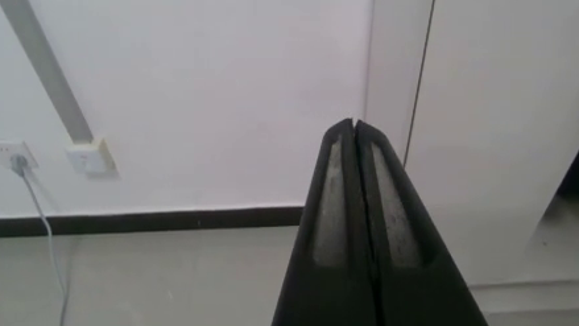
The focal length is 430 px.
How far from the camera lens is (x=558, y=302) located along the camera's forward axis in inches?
31.73

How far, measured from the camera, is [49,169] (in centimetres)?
84.7

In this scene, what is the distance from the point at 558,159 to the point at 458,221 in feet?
0.48

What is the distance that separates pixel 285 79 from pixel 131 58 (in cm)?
23.8

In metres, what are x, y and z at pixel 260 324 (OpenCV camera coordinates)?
(-0.053, 0.300, 0.820)

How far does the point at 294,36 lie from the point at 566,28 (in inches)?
14.62

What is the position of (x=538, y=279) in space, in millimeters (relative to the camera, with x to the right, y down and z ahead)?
(429, 200, 719)

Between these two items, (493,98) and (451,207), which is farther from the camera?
(451,207)

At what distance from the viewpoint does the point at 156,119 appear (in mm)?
758

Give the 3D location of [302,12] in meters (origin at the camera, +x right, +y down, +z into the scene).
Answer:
(0.019, -0.217, 0.619)

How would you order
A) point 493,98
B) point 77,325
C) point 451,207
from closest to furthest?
point 493,98 → point 451,207 → point 77,325

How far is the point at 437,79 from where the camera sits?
40.2cm

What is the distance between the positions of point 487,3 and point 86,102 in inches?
24.77

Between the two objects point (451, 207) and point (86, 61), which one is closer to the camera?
point (451, 207)

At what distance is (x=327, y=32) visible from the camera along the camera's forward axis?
0.64 metres

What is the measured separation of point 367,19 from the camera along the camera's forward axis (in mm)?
623

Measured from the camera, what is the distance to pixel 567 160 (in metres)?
0.50

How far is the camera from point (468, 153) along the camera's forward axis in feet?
1.57

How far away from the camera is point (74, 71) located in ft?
2.27

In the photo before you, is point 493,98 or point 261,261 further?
point 261,261

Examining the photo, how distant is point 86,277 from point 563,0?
93.6cm

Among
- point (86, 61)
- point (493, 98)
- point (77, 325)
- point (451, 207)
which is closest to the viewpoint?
point (493, 98)

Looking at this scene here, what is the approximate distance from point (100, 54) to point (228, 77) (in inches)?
7.55
